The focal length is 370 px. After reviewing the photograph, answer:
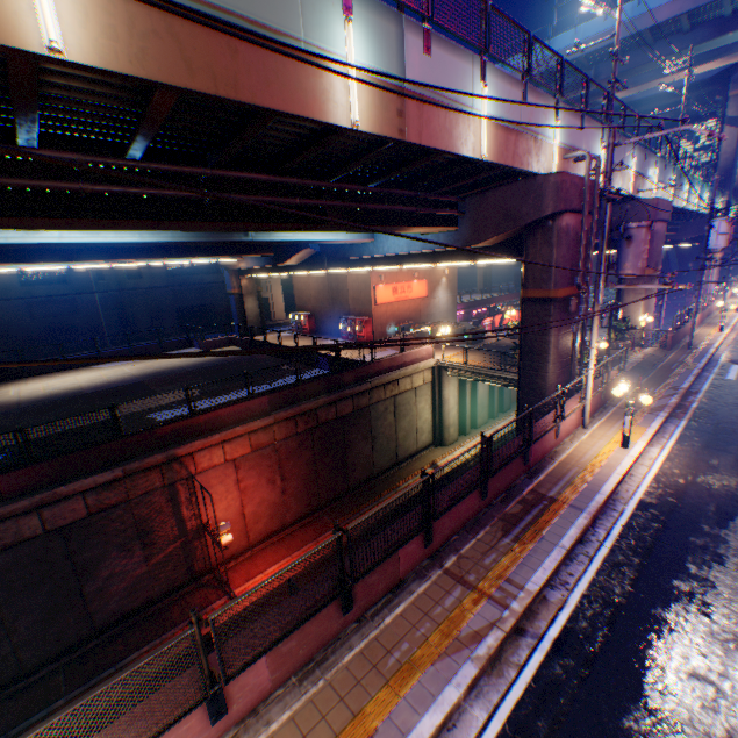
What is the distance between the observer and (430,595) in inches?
296

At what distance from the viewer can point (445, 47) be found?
939 centimetres

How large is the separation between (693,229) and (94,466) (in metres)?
61.2

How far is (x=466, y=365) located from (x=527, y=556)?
1551 centimetres

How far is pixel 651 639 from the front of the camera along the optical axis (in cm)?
658

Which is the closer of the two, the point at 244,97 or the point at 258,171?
the point at 244,97

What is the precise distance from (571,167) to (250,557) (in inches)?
868

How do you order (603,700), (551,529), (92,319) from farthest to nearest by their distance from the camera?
(92,319), (551,529), (603,700)

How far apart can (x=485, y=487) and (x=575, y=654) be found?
3.77 meters

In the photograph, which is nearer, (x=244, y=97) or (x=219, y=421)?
(x=244, y=97)

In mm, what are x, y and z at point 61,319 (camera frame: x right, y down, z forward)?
(-30448, -4961, 36881)

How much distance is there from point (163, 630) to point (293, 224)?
50.4 feet

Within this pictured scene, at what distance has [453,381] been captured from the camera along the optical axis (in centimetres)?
2538

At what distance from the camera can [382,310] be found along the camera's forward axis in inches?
1270

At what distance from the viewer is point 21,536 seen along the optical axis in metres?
11.8

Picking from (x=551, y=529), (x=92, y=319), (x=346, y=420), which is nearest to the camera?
(x=551, y=529)

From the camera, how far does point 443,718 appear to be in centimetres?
550

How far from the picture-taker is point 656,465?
38.7 ft

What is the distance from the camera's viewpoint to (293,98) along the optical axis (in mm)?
6966

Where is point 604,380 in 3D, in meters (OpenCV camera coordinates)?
(10.27, 0.50, 16.13)

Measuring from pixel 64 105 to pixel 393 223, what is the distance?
382 inches

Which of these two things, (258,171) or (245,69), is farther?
(258,171)

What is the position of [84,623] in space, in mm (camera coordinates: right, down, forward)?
(-10203, 9127, 13388)
